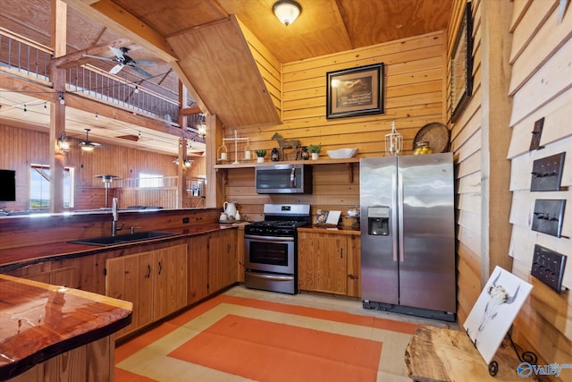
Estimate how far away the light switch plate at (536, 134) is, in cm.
110.8
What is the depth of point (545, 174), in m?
1.011
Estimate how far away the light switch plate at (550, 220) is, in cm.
99.6
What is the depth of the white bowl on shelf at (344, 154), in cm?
368.3
